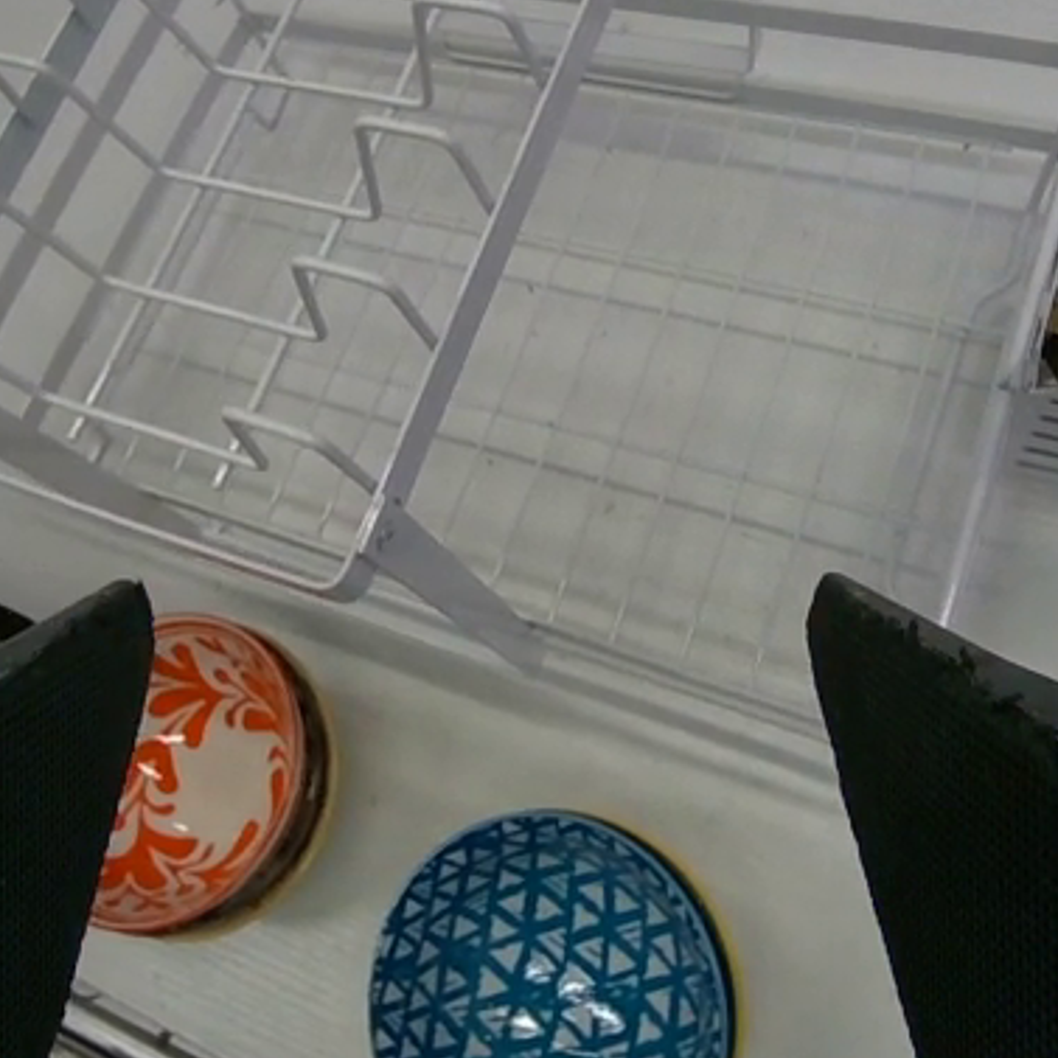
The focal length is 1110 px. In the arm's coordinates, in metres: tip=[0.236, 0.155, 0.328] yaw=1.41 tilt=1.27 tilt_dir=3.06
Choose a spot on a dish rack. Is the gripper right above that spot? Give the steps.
Dish rack: pixel (422, 251)
Spot straight below the gripper: (690, 785)
Error right in the picture ≈ -0.116 m
Error up in the picture ≈ 0.259 m
Picture right, in the arm's axes = (cos(yaw), sin(yaw)) = (cos(1.41), sin(1.41)) = (0.160, 0.987)
Picture up, in the arm's axes = (-sin(yaw), cos(yaw)) = (-0.987, 0.160)
Move = error right × picture right + error up × picture up = -0.116 × (0.160, 0.987) + 0.259 × (-0.987, 0.160) = (-0.274, -0.073) m
Target = tip + move = (0.236, 0.155) + (-0.274, -0.073) = (-0.038, 0.082) m
Length of the move = √((-0.274)² + (-0.073)²) = 0.284 m
Lined up (within 0.02 m)? 0.284 ≥ 0.02, so no
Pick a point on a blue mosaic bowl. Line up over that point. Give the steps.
Blue mosaic bowl: pixel (554, 966)
Spot straight below the gripper: (690, 785)
Error right in the picture ≈ -0.046 m
Error up in the picture ≈ -0.064 m
Picture right, in the arm's axes = (cos(yaw), sin(yaw)) = (cos(1.41), sin(1.41)) = (0.160, 0.987)
Picture up, in the arm's axes = (-sin(yaw), cos(yaw)) = (-0.987, 0.160)
Move = error right × picture right + error up × picture up = -0.046 × (0.160, 0.987) + (-0.064) × (-0.987, 0.160) = (0.056, -0.056) m
Target = tip + move = (0.236, 0.155) + (0.056, -0.056) = (0.292, 0.099) m
Length of the move = √(0.056² + (-0.056)²) = 0.079 m
Lined up to begin with (within 0.02 m)? 0.079 ≥ 0.02, so no
